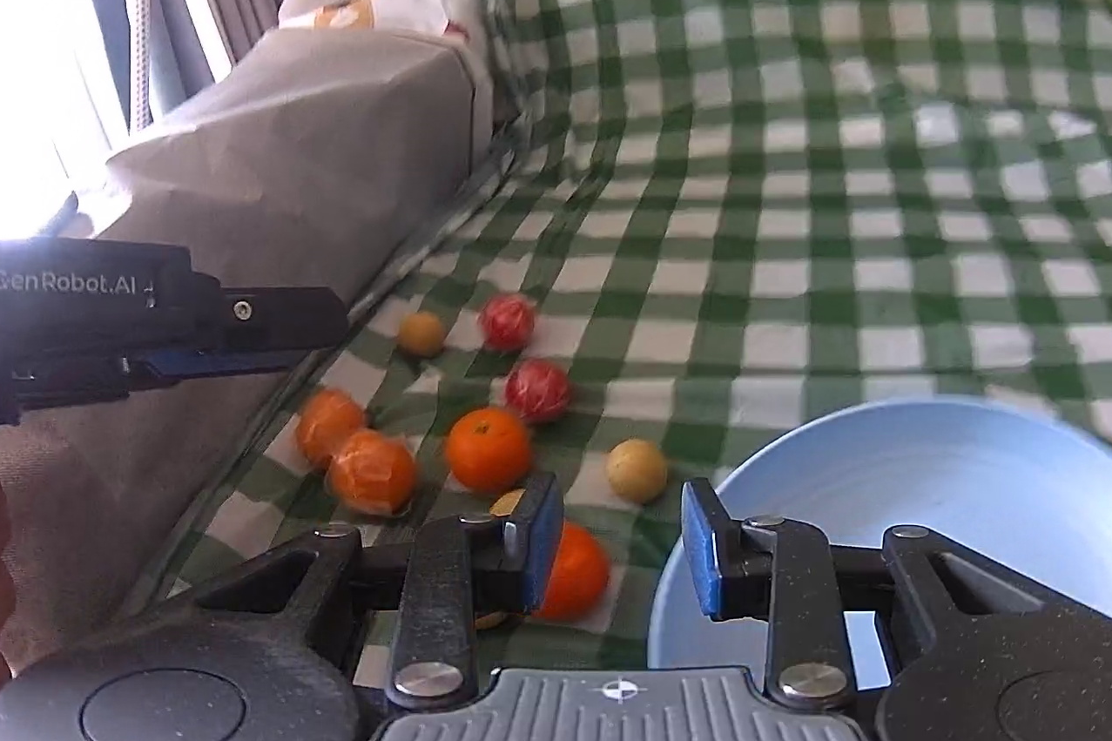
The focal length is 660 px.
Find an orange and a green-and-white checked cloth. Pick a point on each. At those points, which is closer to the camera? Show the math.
Orange: at (486, 447), depth ≈ 27.7 cm
Green-and-white checked cloth: at (901, 73), depth ≈ 48.2 cm
Comparison: 27.7 < 48.2
Answer: orange
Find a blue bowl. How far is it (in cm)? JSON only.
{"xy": [1018, 486], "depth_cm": 22.5}
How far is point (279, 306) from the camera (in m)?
0.17
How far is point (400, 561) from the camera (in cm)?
8.9
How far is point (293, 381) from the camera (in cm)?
34.7
